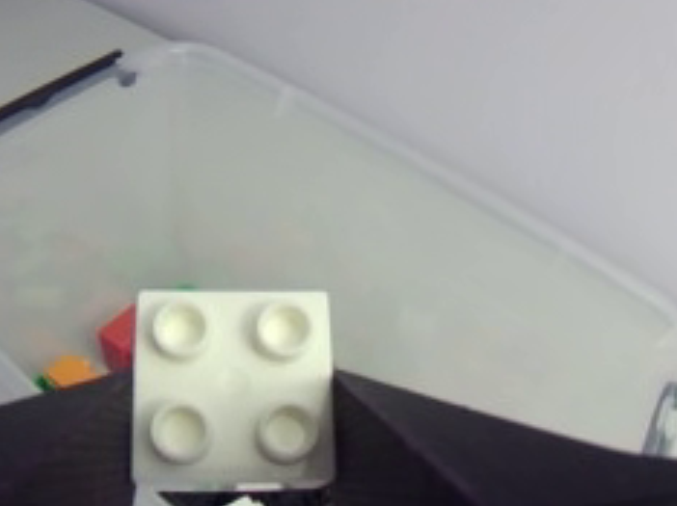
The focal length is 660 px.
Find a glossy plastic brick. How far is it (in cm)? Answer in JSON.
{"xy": [232, 348], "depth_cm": 9.7}
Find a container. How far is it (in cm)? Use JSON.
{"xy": [189, 174], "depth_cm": 35.1}
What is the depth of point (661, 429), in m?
0.193
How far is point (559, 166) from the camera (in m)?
0.482
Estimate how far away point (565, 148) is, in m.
0.472
